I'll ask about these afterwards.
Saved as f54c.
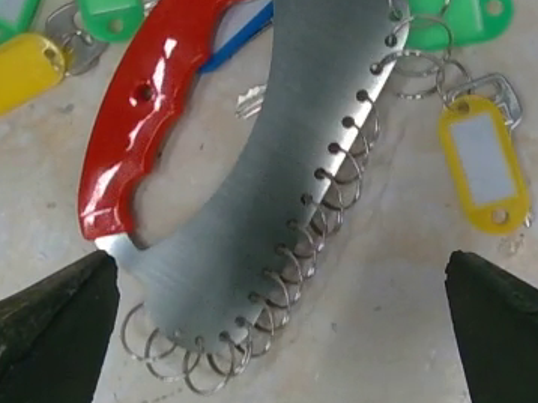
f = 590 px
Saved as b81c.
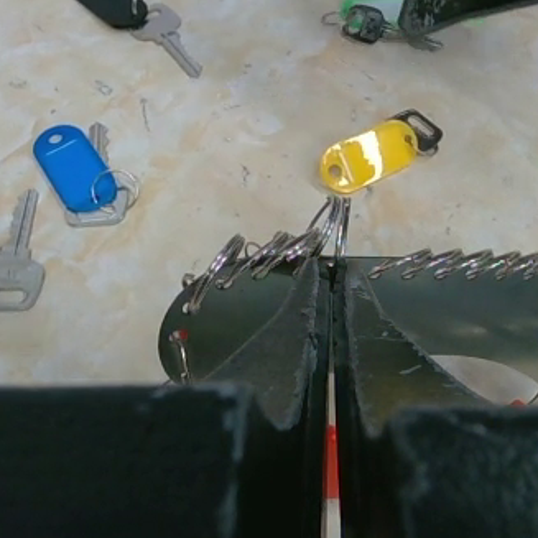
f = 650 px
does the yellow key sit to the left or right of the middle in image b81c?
Right.
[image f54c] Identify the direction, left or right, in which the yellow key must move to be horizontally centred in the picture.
Left.
